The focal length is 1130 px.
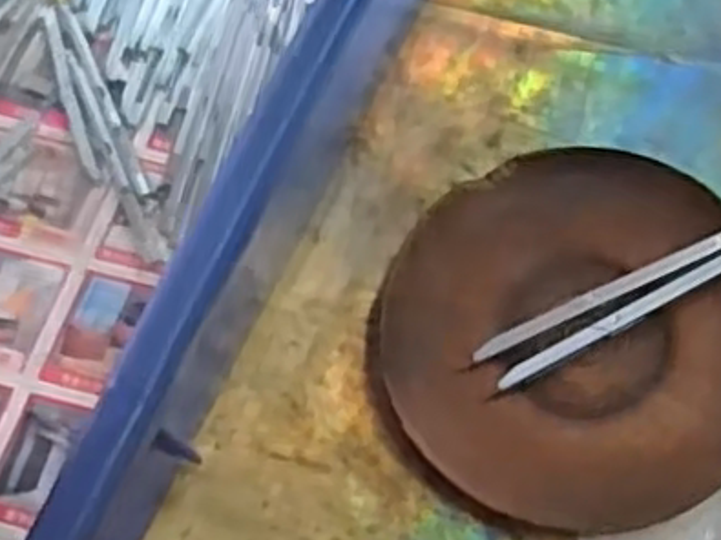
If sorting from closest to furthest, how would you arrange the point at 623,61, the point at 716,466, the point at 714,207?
the point at 716,466 < the point at 714,207 < the point at 623,61

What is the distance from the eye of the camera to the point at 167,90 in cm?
39.3

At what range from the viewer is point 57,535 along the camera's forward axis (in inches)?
10.67

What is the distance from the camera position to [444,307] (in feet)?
1.118

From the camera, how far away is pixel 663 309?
33.7 centimetres

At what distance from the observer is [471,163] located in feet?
1.220

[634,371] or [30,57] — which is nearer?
[634,371]

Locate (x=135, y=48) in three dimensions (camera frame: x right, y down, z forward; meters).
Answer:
(-0.077, -0.077, 0.400)

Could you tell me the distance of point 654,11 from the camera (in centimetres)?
38.3

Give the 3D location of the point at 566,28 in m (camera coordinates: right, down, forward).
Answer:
(0.071, -0.084, 0.385)

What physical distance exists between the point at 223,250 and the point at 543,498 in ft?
0.358

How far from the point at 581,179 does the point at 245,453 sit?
132mm

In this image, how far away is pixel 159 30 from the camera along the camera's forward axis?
40.1 centimetres

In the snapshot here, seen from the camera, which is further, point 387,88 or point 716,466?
point 387,88

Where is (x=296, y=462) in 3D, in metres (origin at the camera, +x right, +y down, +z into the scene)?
(-0.018, 0.056, 0.344)

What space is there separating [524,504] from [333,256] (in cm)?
10.5

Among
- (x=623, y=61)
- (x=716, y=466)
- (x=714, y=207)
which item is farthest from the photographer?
(x=623, y=61)

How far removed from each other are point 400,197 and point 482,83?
51mm

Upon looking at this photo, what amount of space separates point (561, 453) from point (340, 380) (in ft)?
0.236

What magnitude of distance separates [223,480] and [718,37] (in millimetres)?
218

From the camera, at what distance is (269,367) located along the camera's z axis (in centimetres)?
35.8

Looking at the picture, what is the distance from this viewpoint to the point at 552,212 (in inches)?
13.79

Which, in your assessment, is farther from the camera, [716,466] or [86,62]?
[86,62]
